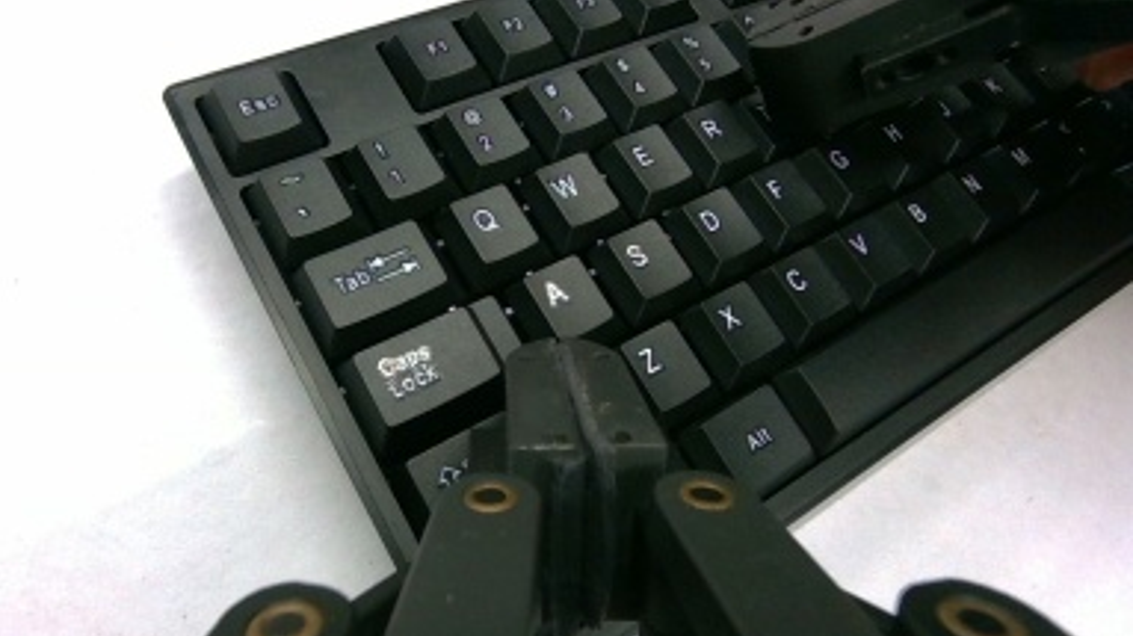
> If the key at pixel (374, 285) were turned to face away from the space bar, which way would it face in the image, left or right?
left
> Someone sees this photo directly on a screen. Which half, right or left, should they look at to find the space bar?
right
